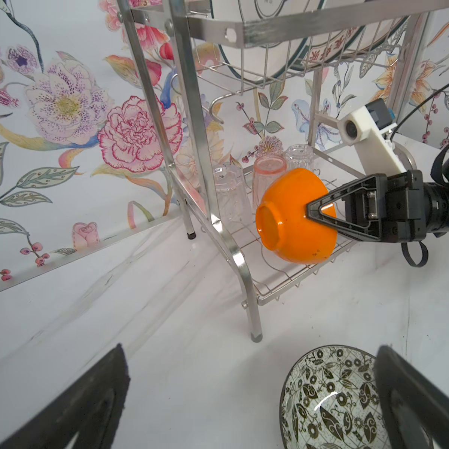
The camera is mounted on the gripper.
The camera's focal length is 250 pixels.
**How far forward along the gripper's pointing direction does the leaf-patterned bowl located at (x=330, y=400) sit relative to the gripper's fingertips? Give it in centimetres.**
9.0 cm.

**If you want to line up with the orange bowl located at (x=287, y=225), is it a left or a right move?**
Right.

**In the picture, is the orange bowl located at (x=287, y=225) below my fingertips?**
No.

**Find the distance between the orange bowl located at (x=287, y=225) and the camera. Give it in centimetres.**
27.7 cm.

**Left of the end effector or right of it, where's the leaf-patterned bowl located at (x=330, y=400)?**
Right.

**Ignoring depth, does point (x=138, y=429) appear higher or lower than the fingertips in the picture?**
Lower.

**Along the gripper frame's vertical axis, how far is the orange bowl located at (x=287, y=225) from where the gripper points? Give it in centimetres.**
4.4 cm down.

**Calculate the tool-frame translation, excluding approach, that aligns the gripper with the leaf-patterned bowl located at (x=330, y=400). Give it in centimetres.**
8.3 cm to the right / 18.4 cm down.

